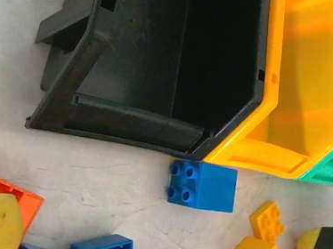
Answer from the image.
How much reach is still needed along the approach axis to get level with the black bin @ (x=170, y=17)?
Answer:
Counting only the direction the gripper points, the black bin @ (x=170, y=17) is ahead of the jaw tips by 203 mm.
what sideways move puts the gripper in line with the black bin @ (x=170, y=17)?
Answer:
The left-right offset of the black bin @ (x=170, y=17) with respect to the end effector is 17 mm to the left.
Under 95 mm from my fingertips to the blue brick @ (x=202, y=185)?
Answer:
no
